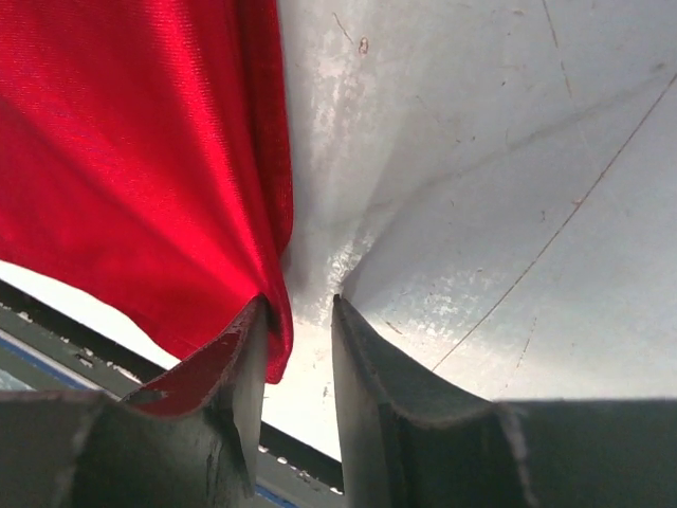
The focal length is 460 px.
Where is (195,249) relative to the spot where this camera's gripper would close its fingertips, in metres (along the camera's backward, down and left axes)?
(-0.003, -0.019, 0.036)

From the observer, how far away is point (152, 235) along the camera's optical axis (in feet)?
0.52

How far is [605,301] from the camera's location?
0.11m

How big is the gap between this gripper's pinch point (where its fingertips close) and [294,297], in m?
0.009

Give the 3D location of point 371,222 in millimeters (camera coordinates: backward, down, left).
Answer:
(-125, -8, -9)

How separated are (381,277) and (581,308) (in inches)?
2.04

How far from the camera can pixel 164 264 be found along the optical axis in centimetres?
16.9

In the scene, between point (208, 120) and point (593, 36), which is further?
point (208, 120)

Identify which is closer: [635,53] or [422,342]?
[635,53]

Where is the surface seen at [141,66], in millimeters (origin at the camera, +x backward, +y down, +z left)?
(-114, -48, 51)

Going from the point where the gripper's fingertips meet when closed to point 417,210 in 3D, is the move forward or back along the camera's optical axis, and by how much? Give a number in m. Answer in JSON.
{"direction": "back", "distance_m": 0.032}

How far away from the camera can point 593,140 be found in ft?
0.30

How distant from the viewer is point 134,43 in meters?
0.11

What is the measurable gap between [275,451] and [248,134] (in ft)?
0.65

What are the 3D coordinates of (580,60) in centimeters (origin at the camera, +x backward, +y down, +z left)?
(-8.4, -3.5, -4.3)

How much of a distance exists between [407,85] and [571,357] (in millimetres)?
87

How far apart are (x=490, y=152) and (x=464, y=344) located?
6.4 cm

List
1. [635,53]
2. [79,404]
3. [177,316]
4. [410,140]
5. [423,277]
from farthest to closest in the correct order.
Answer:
[177,316] > [423,277] > [410,140] > [635,53] > [79,404]

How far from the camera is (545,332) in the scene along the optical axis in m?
0.13

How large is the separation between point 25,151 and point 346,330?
0.14 m

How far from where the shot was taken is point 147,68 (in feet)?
0.37

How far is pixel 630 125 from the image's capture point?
0.09m

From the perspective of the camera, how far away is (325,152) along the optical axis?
0.12m

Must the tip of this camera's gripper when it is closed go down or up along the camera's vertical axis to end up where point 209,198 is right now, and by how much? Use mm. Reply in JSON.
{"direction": "up", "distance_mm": 33}

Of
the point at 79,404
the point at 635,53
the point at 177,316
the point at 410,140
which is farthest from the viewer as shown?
the point at 177,316

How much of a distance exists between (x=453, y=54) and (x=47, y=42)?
10.9 centimetres

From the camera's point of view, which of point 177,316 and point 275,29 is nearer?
point 275,29
